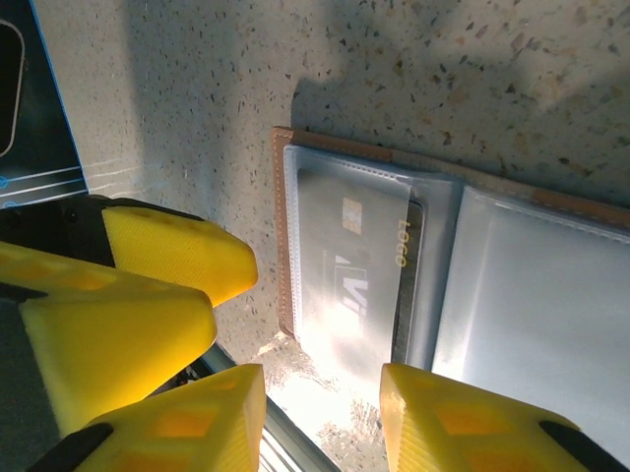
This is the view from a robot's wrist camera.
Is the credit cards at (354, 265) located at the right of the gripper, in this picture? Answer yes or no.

yes

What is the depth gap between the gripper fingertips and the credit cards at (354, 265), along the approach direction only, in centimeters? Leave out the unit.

4.8

